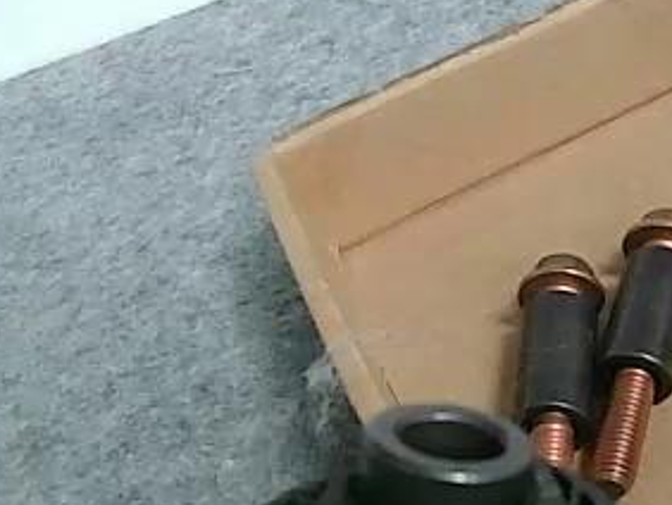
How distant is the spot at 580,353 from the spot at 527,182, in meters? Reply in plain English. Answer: Somewhere around 0.081 meters.
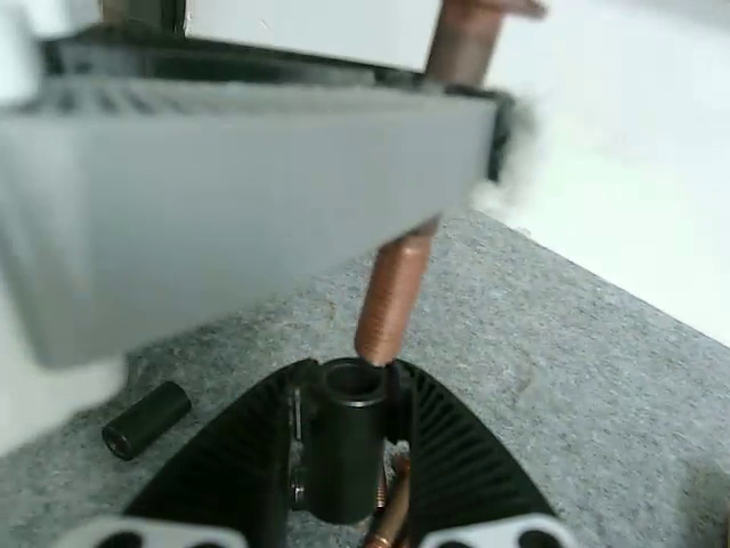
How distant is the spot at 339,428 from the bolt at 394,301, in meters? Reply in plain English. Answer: Somewhere around 0.033 meters.
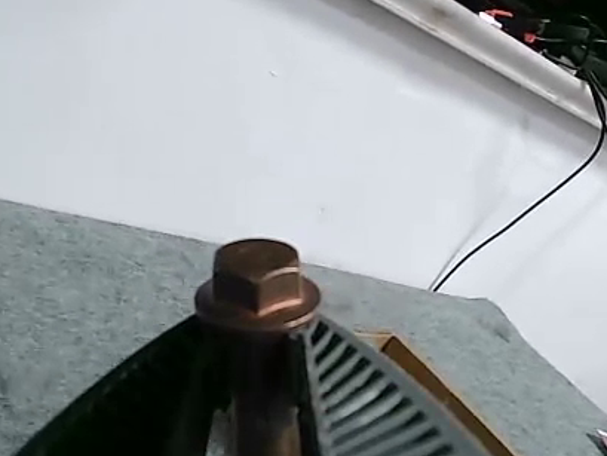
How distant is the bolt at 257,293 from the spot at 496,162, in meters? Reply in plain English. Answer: Somewhere around 0.672 meters.
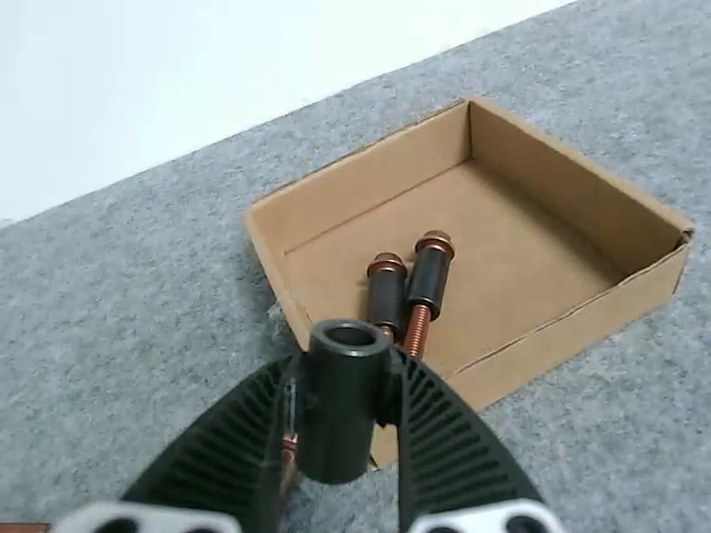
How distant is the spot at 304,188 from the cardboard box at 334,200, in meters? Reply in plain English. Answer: Somewhere around 0.021 meters.
